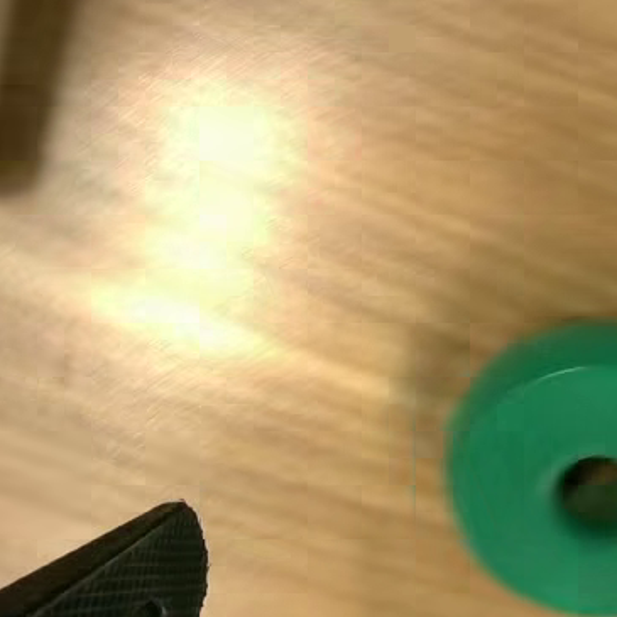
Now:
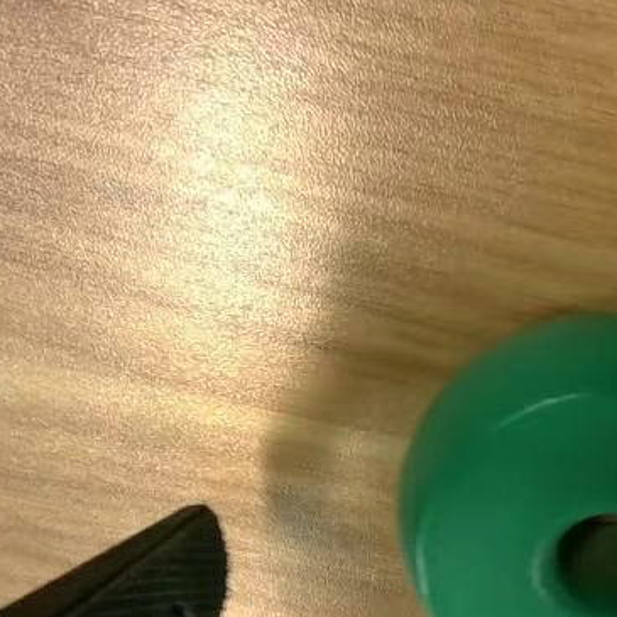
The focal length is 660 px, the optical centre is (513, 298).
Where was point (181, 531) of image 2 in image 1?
on the gripper
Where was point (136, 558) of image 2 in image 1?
on the gripper
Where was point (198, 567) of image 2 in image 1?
on the gripper
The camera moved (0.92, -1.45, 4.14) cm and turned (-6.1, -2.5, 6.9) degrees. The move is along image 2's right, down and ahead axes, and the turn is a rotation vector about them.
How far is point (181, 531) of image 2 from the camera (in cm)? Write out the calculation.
In image 1: it moves with the camera, so can't triangulate
Depth by eye ~ 8.4 cm
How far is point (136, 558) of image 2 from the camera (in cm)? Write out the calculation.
In image 1: it moves with the camera, so can't triangulate
Depth by eye ~ 7.5 cm
